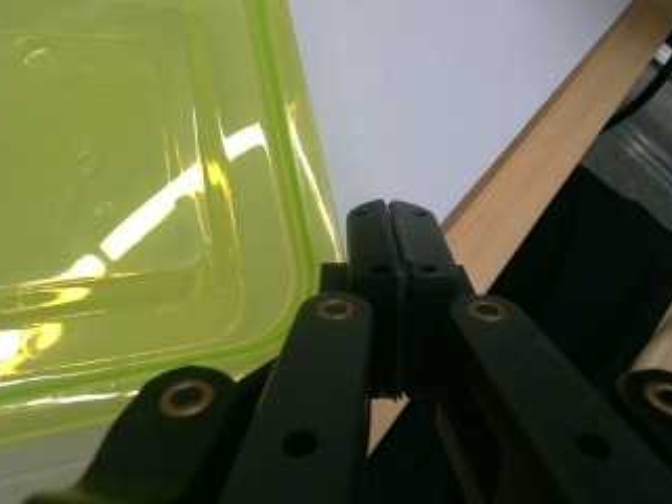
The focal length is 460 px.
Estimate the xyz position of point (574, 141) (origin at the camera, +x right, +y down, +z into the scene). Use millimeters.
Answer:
(122, -57, 228)

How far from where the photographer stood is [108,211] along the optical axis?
139 mm

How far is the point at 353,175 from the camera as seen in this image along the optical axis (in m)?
0.166

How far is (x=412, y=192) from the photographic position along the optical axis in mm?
171

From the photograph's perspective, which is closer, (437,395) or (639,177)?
(437,395)

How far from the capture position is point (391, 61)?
0.189 m

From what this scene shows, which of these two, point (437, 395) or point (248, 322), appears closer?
point (437, 395)

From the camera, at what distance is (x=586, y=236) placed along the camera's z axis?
0.292 m

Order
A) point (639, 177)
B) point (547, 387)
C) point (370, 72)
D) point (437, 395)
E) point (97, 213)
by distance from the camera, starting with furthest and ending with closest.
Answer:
1. point (639, 177)
2. point (370, 72)
3. point (97, 213)
4. point (437, 395)
5. point (547, 387)

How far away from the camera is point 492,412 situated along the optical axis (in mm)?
61

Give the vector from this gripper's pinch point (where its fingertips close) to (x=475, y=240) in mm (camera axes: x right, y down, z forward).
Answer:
(43, -7, 75)

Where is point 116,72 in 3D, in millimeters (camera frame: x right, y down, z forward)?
(-73, -60, 155)

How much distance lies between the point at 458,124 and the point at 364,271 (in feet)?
0.412

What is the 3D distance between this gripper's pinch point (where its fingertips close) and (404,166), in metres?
0.072

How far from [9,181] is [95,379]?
6.4 centimetres

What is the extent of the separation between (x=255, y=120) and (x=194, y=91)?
0.023 m

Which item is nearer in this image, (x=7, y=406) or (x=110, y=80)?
(x=7, y=406)

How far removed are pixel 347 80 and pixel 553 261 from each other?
0.600ft

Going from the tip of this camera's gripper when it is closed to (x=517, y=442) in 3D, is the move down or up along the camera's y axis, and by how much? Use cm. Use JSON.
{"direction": "down", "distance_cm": 2.1}

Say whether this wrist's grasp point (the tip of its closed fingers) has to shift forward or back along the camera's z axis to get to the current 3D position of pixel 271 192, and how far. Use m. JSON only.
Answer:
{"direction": "forward", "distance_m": 0.044}

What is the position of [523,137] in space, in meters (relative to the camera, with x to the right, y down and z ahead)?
(0.090, -0.055, 0.214)

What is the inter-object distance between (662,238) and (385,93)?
0.816 ft

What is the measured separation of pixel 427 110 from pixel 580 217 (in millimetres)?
171

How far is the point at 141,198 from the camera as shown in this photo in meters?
0.143

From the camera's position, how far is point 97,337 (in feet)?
0.421

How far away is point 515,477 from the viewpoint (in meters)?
0.056

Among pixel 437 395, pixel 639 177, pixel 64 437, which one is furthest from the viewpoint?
pixel 639 177
